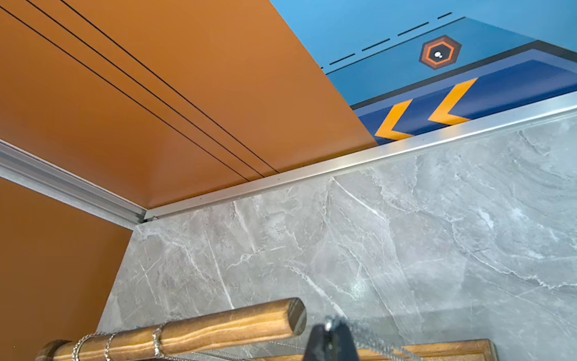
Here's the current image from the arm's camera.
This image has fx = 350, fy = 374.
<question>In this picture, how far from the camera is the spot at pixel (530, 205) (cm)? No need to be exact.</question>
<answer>35cm</answer>
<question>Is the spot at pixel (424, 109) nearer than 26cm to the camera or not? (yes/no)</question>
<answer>no</answer>
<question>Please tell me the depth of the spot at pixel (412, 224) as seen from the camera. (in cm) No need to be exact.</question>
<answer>42cm</answer>
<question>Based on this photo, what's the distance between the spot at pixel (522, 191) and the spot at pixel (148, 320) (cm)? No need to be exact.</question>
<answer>62cm</answer>
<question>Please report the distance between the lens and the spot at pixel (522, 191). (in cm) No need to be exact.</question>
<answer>36cm</answer>
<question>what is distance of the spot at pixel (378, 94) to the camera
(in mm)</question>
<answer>442mm</answer>
